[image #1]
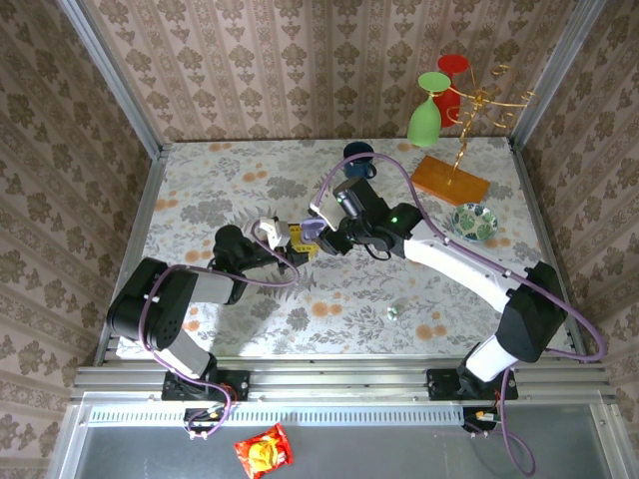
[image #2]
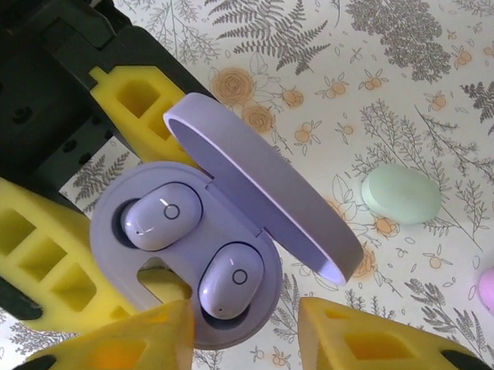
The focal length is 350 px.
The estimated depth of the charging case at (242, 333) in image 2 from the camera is 3.9in.
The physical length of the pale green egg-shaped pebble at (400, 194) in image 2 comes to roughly 2.4in.
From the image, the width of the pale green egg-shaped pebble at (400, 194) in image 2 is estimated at 1.7in.
